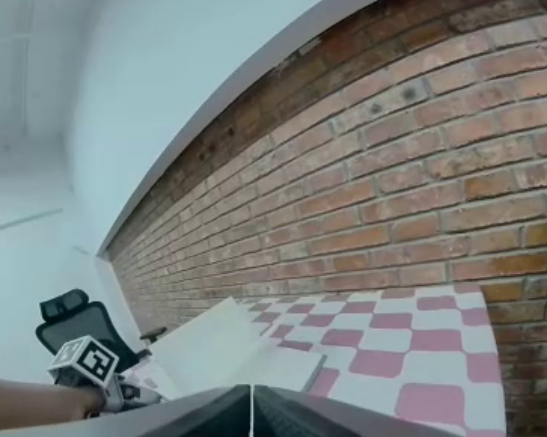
farther of the surface at <199, 213> and the surface at <261, 98>: surface at <199, 213>
farther of the surface at <375, 375> and the surface at <39, 270>: surface at <39, 270>
farther of the surface at <359, 354> and the surface at <82, 88>: surface at <82, 88>
the surface at <323, 342> observed depth (centimetres): 41
